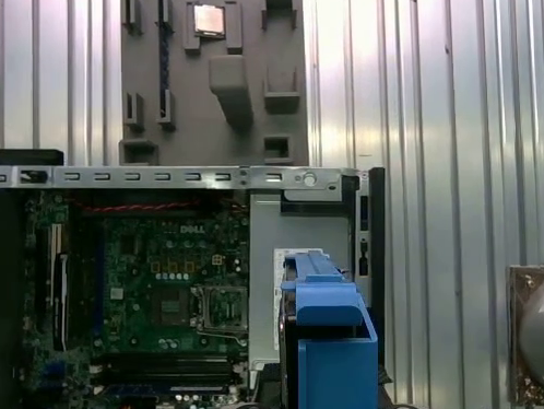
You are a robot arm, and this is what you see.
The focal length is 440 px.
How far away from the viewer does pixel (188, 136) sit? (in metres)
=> 0.496 metres
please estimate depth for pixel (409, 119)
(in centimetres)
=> 50.2 centimetres
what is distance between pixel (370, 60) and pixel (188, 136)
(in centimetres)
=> 22.9 centimetres
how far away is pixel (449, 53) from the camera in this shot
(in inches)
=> 20.1 inches
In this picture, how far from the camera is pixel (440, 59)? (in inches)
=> 20.0 inches
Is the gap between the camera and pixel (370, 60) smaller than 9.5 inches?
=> No
